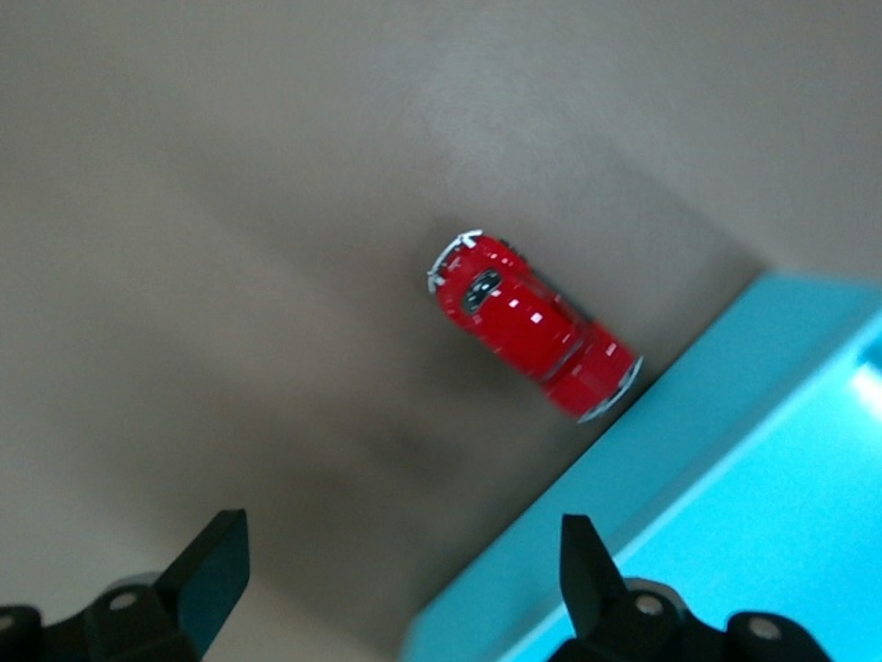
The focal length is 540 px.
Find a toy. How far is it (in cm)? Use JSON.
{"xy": [488, 288], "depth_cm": 24.1}
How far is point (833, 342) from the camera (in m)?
0.180
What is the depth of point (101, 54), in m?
0.265
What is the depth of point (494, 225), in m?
0.270
